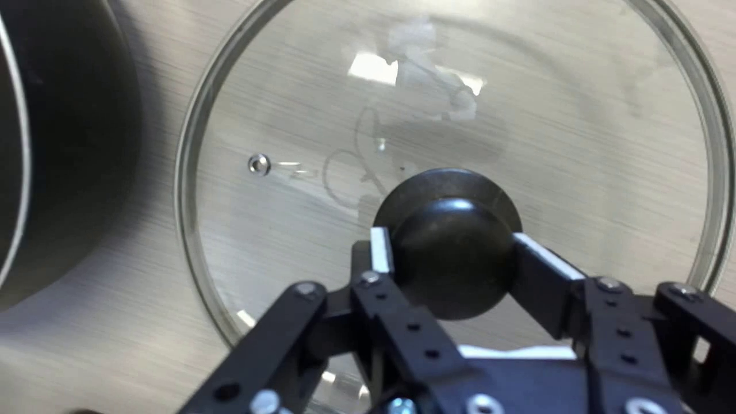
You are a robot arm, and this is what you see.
Prompt: For this image, is the camera closer to the black knob at 455,259 or not, when compared with the point at 333,246? Format: JSON
Response: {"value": true}

Prompt: For this image, is the camera closer to the point at 53,338 or not, when compared with the point at 453,389? Format: JSON
Response: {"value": false}

Prompt: For this image, is the camera closer to the point at 513,269 or not, when compared with the point at 367,175? Format: JSON
Response: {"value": true}

Prompt: how far apart the point at 367,175 and the point at 53,338
Give it in centimetres. Format: JSON
Response: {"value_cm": 26.1}

Prompt: What's the spatial distance between the black knob at 455,259 and the point at 513,269, in centimetres? Format: JSON
Response: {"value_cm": 2.4}

Prompt: Check whether the distance from the camera to the point at 130,30 is below 20 centimeters. Format: JSON
Response: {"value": false}

